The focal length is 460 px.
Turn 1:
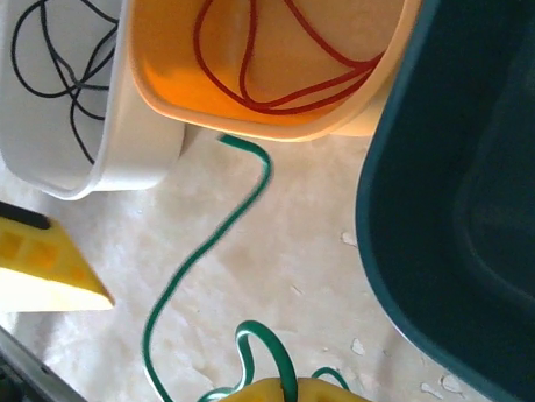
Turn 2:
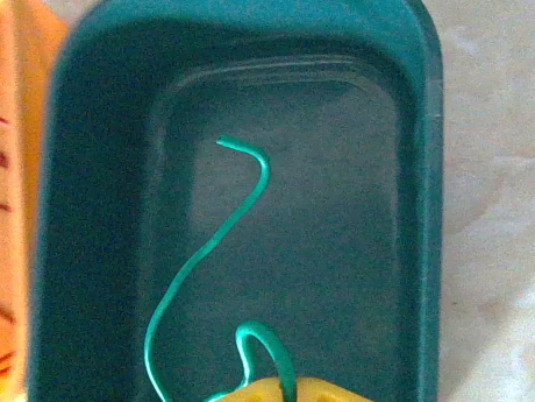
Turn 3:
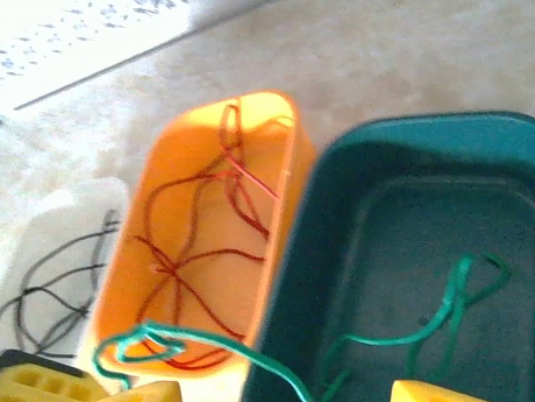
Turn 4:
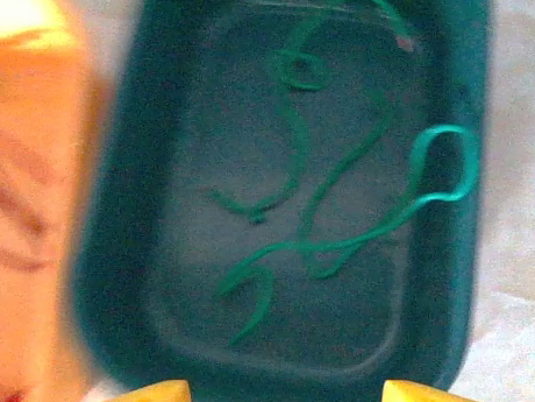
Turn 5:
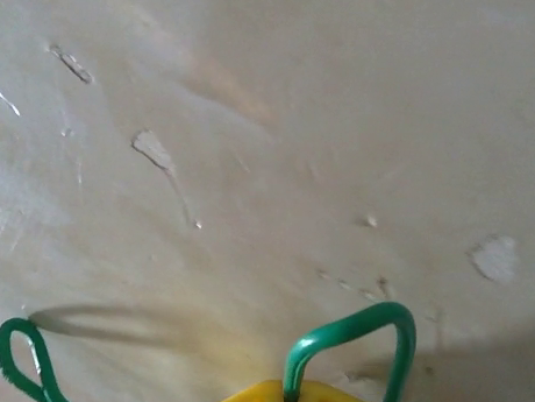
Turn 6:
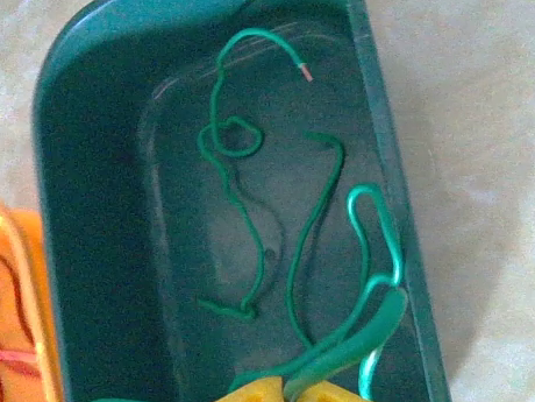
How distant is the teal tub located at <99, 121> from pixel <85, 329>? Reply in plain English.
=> Looks like 107 millimeters.
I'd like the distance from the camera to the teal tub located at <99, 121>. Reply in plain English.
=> Its depth is about 247 millimeters.
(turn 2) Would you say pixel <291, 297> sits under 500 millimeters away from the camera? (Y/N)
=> Y
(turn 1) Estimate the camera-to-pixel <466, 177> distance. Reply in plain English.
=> The depth is 187 millimeters.
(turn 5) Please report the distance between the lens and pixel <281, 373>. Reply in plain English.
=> Roughly 93 millimeters from the viewpoint.
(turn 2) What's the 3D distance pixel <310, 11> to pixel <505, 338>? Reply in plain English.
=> About 164 millimeters apart.
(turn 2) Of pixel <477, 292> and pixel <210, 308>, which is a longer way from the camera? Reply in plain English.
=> My answer is pixel <210, 308>.
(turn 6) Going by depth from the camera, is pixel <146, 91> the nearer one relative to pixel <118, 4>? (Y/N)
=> N
